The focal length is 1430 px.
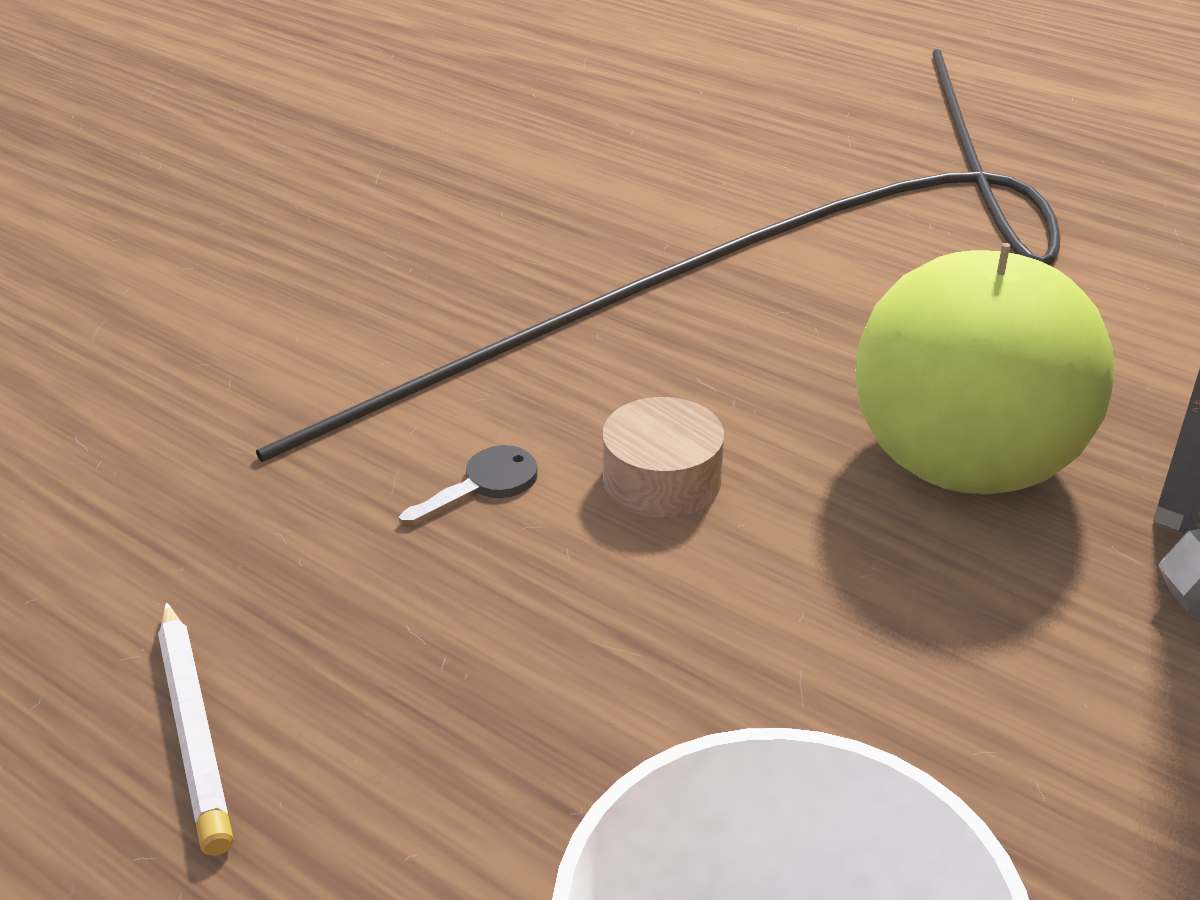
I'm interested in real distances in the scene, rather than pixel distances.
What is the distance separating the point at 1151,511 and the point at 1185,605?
5.0 cm

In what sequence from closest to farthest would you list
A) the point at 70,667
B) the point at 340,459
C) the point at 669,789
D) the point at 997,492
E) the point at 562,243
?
1. the point at 669,789
2. the point at 70,667
3. the point at 997,492
4. the point at 340,459
5. the point at 562,243

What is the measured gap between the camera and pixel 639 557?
0.459m

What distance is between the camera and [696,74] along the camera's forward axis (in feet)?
2.478

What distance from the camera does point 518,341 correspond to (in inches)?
21.75

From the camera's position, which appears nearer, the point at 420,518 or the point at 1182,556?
the point at 1182,556

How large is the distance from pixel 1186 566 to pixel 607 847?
0.229 m

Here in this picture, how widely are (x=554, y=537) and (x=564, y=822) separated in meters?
0.114

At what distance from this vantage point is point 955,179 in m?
0.654

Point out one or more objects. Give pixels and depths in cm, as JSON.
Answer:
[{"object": "cylinder", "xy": [662, 456], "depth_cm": 46.8}]

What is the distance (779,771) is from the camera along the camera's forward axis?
30.0cm

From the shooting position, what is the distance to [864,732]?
401mm

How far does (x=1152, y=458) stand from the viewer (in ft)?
1.630

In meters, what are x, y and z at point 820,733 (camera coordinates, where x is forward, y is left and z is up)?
(0.297, -0.046, -0.059)

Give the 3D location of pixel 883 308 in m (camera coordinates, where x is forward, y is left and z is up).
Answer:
(0.464, -0.092, 0.046)

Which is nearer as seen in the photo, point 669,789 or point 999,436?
point 669,789

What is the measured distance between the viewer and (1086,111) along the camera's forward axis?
0.715 m

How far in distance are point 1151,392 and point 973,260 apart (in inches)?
4.57
